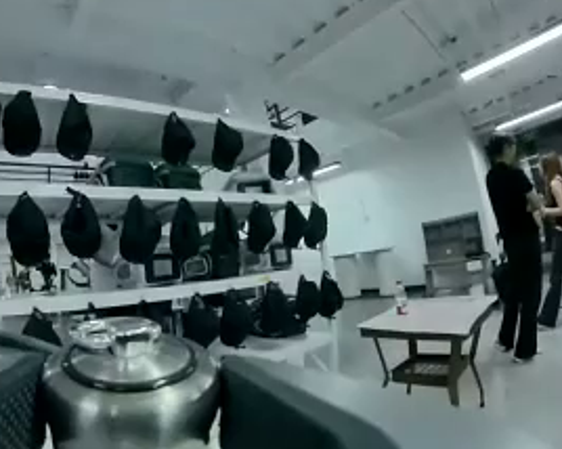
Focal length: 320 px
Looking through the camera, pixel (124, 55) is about 1.83 meters away.
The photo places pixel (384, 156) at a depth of 5.44 meters.
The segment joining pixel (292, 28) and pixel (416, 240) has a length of 3.79 meters.
